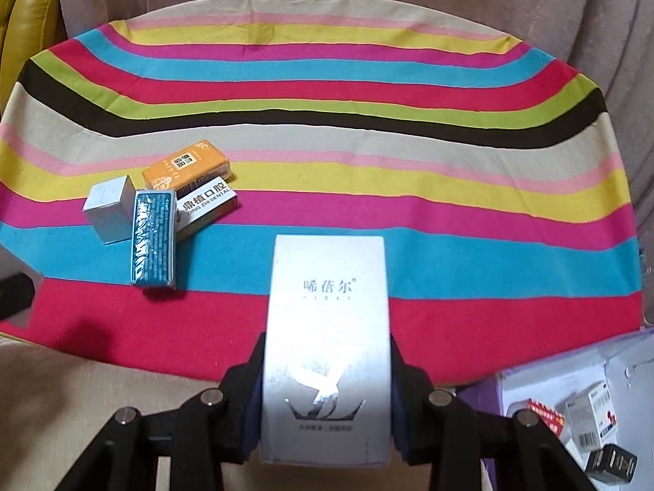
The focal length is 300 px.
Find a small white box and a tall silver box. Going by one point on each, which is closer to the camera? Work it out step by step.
Small white box: at (109, 208), depth: about 19.0 cm
Tall silver box: at (328, 329), depth: about 9.8 cm
Comparison: 9.8 < 19.0
Closer: tall silver box
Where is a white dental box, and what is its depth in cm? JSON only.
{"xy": [207, 206], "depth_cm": 22.7}
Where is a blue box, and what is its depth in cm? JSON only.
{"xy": [153, 238], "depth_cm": 17.9}
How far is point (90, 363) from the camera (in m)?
0.16
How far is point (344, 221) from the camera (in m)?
0.25
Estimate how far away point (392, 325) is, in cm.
19.6
